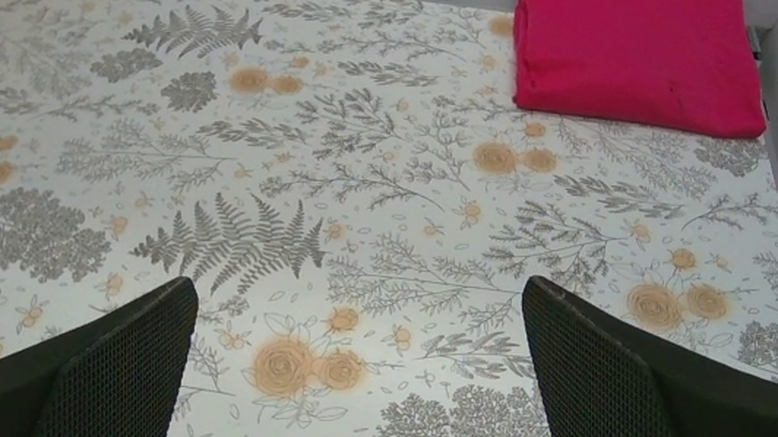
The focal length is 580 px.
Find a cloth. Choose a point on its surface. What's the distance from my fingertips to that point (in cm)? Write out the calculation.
Where the fingertips would meet: pixel (357, 291), depth ≈ 14.9 cm
Cloth: pixel (663, 60), depth ≈ 55.4 cm
Forward = object depth - fingertip depth = 55.4 - 14.9 = 40.5 cm
Right of the fingertips ≈ 29.3 cm
Down from the fingertips ≈ -17.2 cm
Total distance = √(forward² + right² + down²) = √(40.5² + 29.3² + (-17.2)²) = 52.9 cm
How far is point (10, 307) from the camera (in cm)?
43.4
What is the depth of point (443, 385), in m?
0.396
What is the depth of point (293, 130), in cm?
54.7
